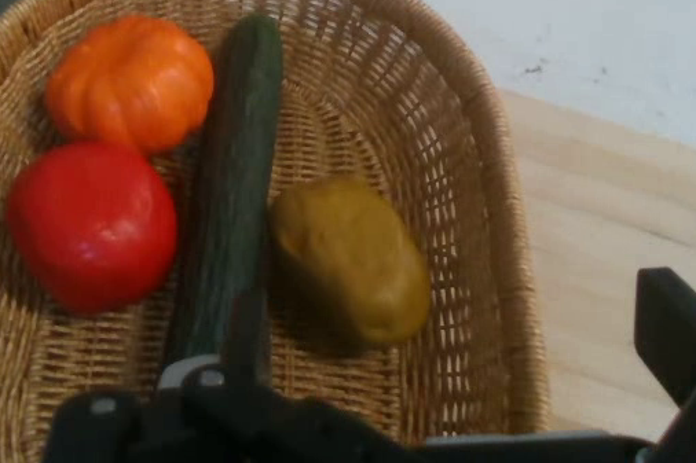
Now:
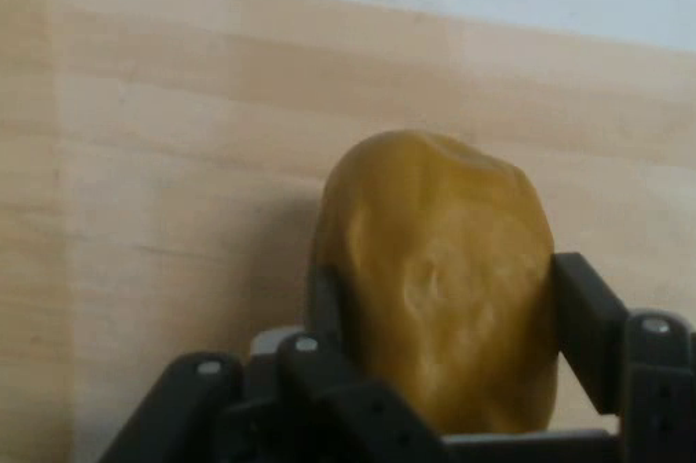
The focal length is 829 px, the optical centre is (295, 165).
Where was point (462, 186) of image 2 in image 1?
out of view
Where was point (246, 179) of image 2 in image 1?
[578, 219]
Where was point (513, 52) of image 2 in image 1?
out of view
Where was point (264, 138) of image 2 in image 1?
[587, 198]
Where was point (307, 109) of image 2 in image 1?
[611, 186]
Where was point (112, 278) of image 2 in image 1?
hidden
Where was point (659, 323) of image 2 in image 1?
out of view
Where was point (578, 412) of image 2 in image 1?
out of view
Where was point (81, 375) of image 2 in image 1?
hidden
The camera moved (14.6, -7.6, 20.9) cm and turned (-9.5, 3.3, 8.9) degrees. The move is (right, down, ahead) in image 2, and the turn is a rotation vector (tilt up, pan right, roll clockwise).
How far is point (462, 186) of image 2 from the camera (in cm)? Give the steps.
Same point in image 1: out of view, so can't triangulate
Estimated depth ~ 17.9 cm
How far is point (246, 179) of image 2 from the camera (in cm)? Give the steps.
Same point in image 1: (578, 219)
Lens distortion: small
Without the rotation = (578, 219) rotated by (9.5, -3.3, -8.9) degrees = (522, 42)
Parallax in x = 522 - 246 = 276 px
Pixels from centre = 522 - 295 = 227 px
Depth = (focal length * move right - pixels from centre * move ahead) / parallax = (829 * 14.6 - 227 * 20.9) / 276 = (12103.4 - 4744.3) / 276 = 7359.1 / 276 = 26.7 cm
